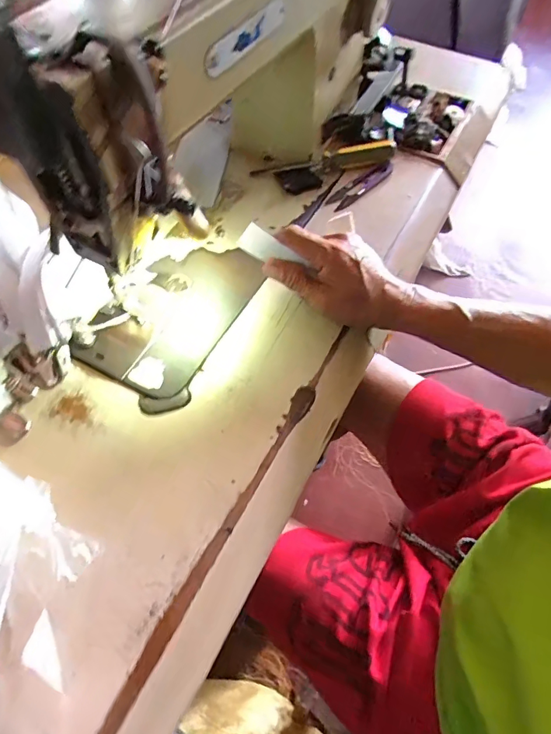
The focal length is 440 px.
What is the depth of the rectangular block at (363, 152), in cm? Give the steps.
Opposite edges: (322, 162), (396, 147)
Actual size ~ 8.7 cm
Size in the image = sqrt((396 - 322)**2 + (162 - 147)**2) = 76 px
Distance from the camera = focal length * actual size / size in the image = 440 * 8.7 / 76 = 50.4 cm
